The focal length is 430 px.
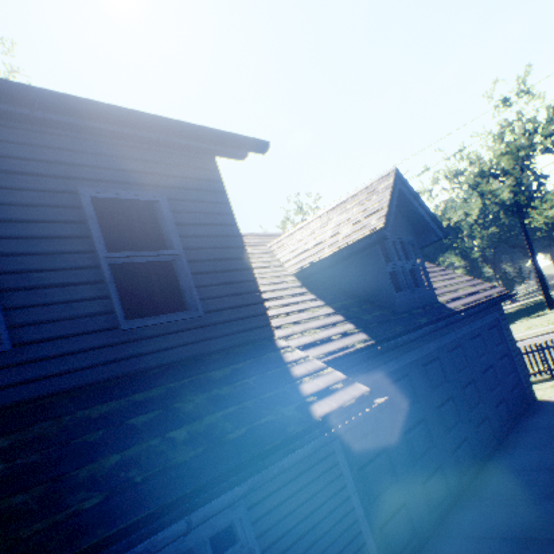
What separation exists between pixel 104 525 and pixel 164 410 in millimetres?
1311

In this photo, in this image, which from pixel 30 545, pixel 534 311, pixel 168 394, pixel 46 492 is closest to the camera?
pixel 30 545

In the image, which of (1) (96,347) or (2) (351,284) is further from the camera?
(2) (351,284)

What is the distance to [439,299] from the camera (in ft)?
34.8

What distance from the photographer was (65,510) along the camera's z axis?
278cm

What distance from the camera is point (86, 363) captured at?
4220mm

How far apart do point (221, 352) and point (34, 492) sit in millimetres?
2612

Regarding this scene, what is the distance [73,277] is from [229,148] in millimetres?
2971

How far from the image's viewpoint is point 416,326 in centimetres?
828

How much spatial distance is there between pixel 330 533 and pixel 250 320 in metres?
3.00

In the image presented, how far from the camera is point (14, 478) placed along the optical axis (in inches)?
118

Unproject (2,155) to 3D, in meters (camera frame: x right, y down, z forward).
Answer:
(-2.60, -1.13, 4.51)

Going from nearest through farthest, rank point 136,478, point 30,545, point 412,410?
point 30,545 < point 136,478 < point 412,410

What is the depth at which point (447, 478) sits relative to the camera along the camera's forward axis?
7668 millimetres

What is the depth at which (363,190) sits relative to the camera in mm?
10390

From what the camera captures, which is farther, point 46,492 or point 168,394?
point 168,394

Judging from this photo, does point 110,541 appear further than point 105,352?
No

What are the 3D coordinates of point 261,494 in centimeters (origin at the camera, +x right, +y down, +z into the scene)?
(-18, 258, 489)

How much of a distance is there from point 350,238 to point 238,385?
5391 millimetres

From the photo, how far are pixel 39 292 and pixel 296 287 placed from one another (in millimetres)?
5808

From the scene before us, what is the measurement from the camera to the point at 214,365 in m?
4.95

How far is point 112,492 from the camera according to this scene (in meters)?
2.97

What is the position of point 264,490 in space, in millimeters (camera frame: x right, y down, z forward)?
(-146, 2549, 4930)
